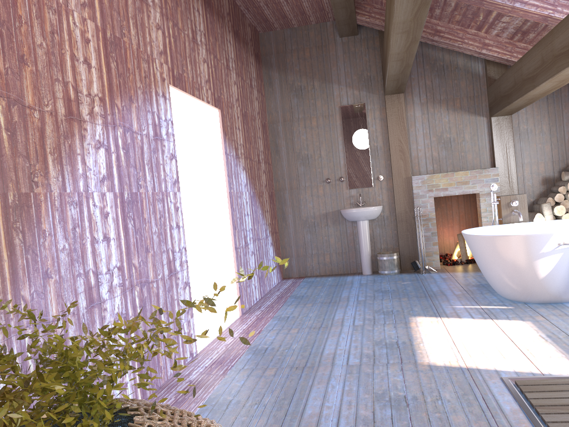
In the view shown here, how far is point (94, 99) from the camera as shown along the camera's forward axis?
283 centimetres

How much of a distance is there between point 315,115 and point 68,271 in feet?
17.2

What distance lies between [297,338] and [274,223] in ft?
10.5

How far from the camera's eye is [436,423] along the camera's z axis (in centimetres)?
236

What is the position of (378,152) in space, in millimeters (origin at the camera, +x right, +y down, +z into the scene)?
(1333, -874, 7016)

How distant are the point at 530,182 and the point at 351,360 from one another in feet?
15.0

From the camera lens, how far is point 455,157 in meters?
6.83

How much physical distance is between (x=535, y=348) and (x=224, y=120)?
3.56m

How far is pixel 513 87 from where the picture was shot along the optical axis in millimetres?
5516

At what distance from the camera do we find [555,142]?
660cm

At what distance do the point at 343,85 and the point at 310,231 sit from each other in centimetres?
216

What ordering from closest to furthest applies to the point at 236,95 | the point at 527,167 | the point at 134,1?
the point at 134,1 → the point at 236,95 → the point at 527,167

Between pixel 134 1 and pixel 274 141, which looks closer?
pixel 134 1

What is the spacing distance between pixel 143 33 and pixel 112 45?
512 mm

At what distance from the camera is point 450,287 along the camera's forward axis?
5448 millimetres

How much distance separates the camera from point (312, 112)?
7159 millimetres

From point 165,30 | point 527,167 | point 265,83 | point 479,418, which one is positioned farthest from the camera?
point 265,83

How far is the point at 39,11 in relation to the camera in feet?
7.93

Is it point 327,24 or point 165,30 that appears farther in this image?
point 327,24

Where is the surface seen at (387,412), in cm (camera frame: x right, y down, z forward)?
(53, 102, 254)

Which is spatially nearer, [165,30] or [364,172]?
[165,30]

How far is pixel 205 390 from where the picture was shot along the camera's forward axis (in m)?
3.12

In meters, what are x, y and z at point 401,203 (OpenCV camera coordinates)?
(1.64, -0.14, 6.90)
